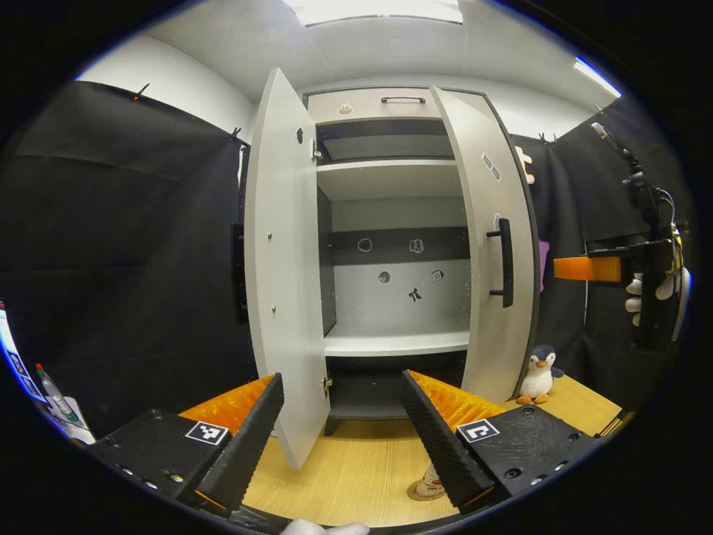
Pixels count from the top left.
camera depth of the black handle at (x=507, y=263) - 0.34 meters
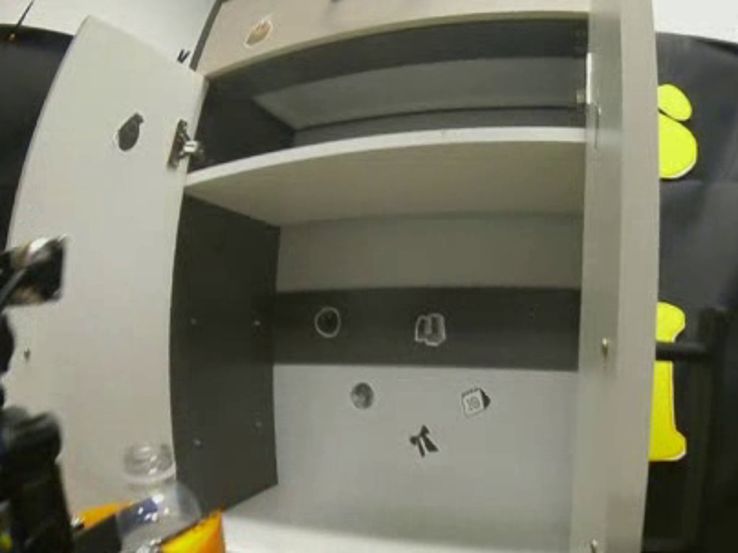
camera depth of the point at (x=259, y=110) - 0.76 meters
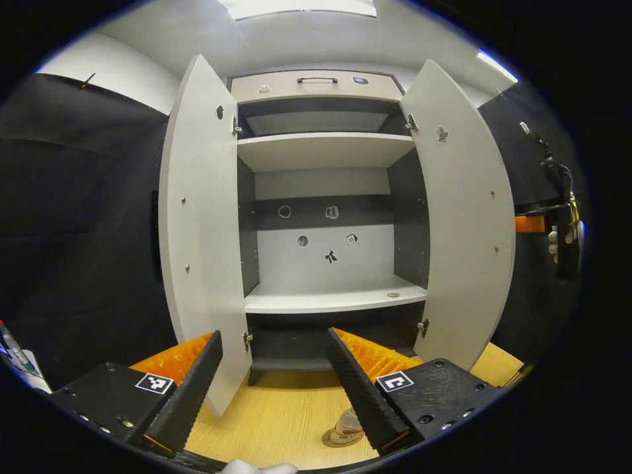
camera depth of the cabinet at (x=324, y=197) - 0.71 meters
